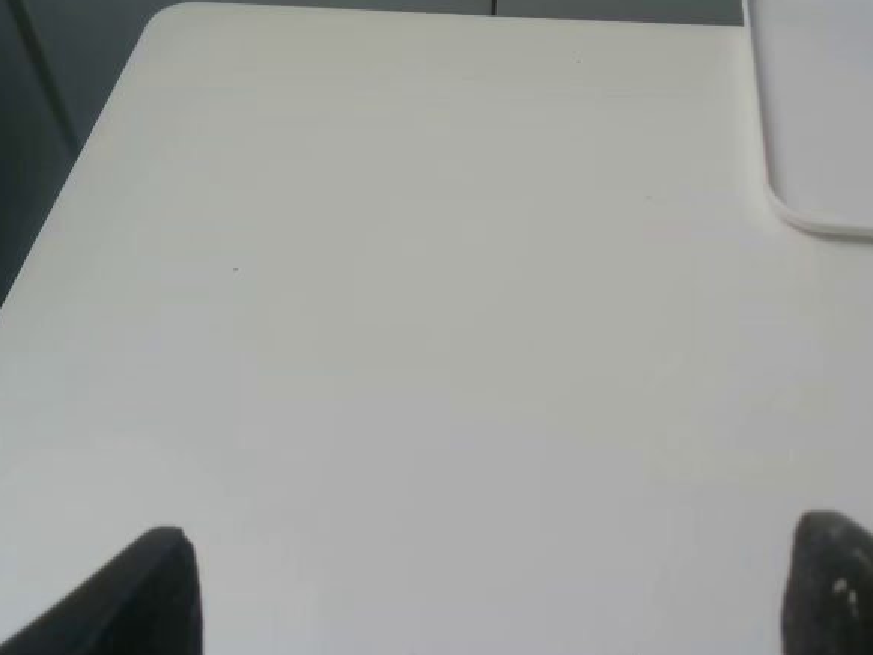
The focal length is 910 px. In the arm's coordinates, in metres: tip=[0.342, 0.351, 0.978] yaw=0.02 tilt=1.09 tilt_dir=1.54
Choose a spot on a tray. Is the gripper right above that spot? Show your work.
Tray: pixel (842, 103)
Going straight down, the gripper lands: below the picture
Error right in the picture ~ 0.215 m
Error up in the picture ~ 0.338 m
Picture right, in the arm's axes = (cos(yaw), sin(yaw)) = (cos(0.02), sin(0.02)) = (1.000, 0.020)
Picture up, in the arm's axes = (-sin(yaw), cos(yaw)) = (-0.020, 1.000)
Move = error right * picture right + error up * picture up = 0.215 * (1.000, 0.020) + 0.338 * (-0.020, 1.000) = (0.208, 0.342) m
Goal = tip + move = (0.342, 0.351) + (0.208, 0.342) = (0.550, 0.693) m
Distance to move = sqrt(0.208**2 + 0.342**2) = 0.400 m
Lined up (within 0.02 m)? 0.400 >= 0.02, so no
